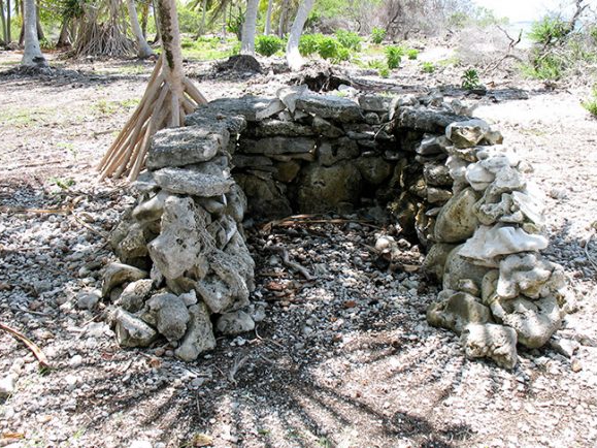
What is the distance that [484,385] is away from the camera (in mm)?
2878

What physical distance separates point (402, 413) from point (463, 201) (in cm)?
151

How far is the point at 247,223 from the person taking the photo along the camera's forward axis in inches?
189

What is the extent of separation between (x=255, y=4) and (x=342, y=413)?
40.5 ft

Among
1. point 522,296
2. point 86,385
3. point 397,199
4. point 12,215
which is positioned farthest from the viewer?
point 397,199

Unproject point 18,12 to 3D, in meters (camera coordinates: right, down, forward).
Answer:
(-13.38, -10.06, 26.63)

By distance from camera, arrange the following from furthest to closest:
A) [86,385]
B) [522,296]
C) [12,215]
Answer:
[12,215]
[522,296]
[86,385]

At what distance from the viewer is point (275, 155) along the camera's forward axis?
16.1 ft

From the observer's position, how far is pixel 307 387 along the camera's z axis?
2843mm

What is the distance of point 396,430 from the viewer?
257cm

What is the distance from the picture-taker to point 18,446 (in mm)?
2217

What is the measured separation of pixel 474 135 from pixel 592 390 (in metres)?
1.74

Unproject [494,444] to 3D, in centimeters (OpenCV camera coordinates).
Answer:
(88, 99, 250)

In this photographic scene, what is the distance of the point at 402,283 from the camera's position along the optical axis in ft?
13.2

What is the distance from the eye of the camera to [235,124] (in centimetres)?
433

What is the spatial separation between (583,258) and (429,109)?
162 centimetres

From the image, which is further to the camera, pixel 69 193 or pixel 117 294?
pixel 69 193

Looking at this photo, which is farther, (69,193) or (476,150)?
(69,193)

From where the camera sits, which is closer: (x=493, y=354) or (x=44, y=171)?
(x=493, y=354)

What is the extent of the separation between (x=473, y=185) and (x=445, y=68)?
9.62m

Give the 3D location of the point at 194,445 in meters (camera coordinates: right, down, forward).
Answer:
(-0.45, 0.95, 2.40)

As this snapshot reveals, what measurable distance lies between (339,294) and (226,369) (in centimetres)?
115

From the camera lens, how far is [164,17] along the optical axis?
517cm
